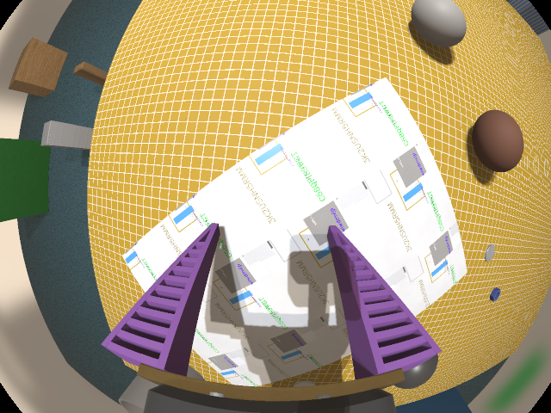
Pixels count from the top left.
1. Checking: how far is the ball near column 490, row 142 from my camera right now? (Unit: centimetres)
It's roughly 9.1 cm from the lens.
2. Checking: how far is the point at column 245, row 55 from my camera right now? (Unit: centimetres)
It's roughly 13.3 cm from the lens.
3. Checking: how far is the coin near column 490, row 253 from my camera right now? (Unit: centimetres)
It's roughly 13.3 cm from the lens.
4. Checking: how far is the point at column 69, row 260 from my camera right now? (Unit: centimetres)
It's roughly 125.1 cm from the lens.
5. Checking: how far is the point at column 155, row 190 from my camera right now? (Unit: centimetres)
It's roughly 15.2 cm from the lens.
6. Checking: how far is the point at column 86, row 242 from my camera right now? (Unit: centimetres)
It's roughly 118.5 cm from the lens.
